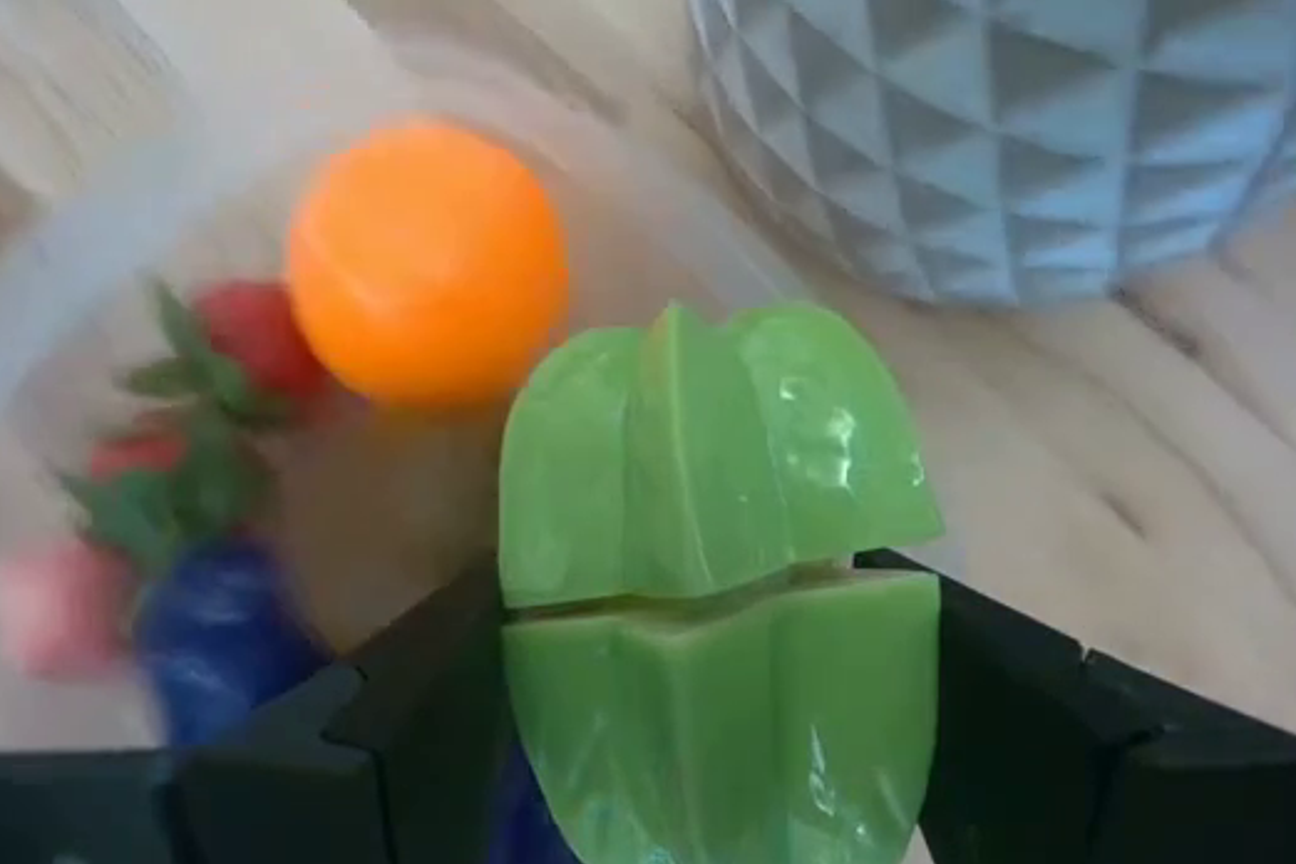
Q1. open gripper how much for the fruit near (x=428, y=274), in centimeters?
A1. about 4.9 cm

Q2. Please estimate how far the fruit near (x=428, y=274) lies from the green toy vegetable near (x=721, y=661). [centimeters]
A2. about 8.4 cm

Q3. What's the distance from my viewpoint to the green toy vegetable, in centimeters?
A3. about 8.0 cm

